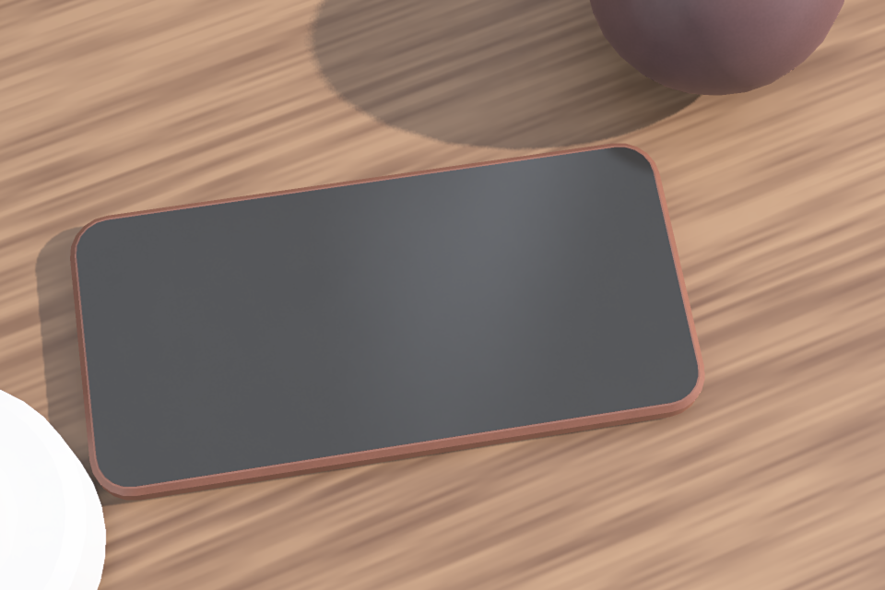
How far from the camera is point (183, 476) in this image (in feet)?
1.34

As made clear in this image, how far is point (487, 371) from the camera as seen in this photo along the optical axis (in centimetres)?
42.1

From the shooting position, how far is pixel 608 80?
46.0 centimetres

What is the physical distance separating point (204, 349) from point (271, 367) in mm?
18

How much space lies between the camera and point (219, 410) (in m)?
0.42

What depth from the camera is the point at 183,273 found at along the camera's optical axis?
16.86 inches

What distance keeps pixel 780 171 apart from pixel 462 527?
0.13 m

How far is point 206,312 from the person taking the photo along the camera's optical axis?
1.394 ft

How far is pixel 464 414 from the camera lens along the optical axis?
417 mm

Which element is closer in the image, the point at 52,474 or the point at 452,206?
the point at 52,474

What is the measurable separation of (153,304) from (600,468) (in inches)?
4.88

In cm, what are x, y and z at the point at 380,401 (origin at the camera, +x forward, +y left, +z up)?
(41.8, 1.6, -2.7)

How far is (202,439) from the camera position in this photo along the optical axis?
1.356 ft

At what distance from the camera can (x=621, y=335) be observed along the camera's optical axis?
0.42 metres

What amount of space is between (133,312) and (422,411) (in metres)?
0.08

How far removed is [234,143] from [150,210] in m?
0.03

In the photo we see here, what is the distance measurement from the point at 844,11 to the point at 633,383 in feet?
0.44

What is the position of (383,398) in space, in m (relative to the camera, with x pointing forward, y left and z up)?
(0.418, 0.015, -0.027)

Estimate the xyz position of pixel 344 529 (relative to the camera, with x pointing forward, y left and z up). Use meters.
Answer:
(0.415, 0.025, -0.060)
